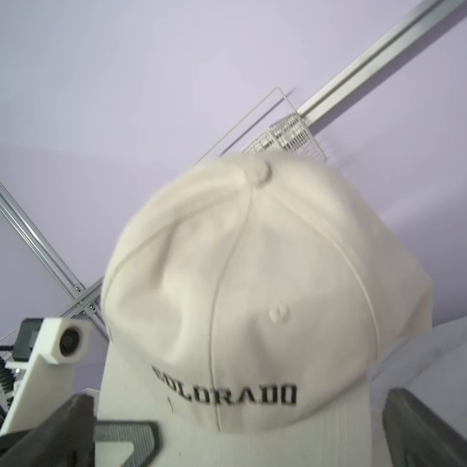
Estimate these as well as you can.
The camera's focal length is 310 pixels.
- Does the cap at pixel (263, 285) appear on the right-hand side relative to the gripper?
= yes
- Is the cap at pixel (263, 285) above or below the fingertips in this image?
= above
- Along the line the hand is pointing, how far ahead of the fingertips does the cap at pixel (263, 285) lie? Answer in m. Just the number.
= 0.053
